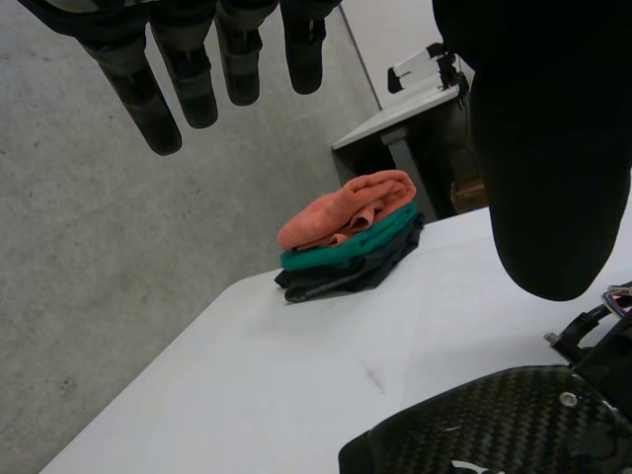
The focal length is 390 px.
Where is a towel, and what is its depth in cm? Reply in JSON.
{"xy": [343, 212], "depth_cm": 59.7}
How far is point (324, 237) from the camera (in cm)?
63.7
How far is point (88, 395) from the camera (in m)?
0.641
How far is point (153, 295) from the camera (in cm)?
79.9
